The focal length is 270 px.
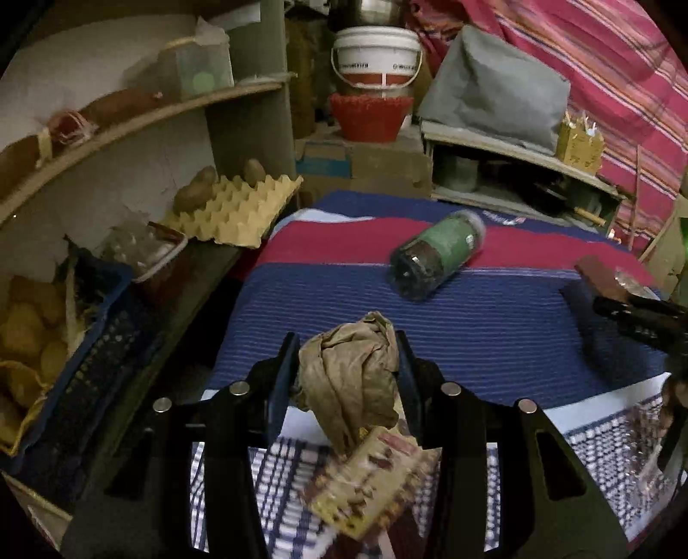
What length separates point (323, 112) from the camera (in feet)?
2.777

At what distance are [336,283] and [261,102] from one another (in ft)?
1.779

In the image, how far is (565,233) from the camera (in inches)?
13.27

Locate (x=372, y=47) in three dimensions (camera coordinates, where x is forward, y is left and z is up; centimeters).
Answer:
(59.9, -8.9, 70.2)

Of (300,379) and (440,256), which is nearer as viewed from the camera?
(300,379)

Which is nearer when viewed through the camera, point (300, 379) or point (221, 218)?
point (300, 379)

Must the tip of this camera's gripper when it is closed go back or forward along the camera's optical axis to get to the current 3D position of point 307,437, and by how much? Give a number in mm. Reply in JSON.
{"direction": "forward", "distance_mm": 31}

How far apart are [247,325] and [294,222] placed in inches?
6.72

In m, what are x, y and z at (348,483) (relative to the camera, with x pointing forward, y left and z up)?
(0.125, -0.002, -0.128)

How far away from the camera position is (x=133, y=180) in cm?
42.0

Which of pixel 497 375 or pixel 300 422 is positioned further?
pixel 497 375

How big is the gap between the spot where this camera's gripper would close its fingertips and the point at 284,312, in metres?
0.139

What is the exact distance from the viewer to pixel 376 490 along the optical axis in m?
0.121

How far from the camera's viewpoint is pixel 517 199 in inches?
30.38

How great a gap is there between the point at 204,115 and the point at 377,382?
803mm

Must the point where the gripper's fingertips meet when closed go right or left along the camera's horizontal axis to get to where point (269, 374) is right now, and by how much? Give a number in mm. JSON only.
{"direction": "left", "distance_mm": 25}

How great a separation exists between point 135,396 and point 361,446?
32.2 cm

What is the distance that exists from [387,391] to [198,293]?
40.6 centimetres

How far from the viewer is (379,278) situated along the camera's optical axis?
0.946ft

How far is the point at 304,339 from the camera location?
0.232 m

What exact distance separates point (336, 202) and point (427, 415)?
35.8 centimetres

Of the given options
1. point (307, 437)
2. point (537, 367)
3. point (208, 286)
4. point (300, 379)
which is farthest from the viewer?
point (208, 286)

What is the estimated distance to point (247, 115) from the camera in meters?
0.569

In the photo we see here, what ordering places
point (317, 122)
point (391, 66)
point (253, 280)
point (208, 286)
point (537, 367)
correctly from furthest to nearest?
point (317, 122)
point (391, 66)
point (208, 286)
point (253, 280)
point (537, 367)

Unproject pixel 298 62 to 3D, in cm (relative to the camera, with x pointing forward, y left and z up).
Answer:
(58.2, 13.2, 61.4)

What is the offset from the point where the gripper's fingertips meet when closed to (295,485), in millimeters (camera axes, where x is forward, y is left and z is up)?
(4, 33, -107)

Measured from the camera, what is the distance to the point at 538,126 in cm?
55.3
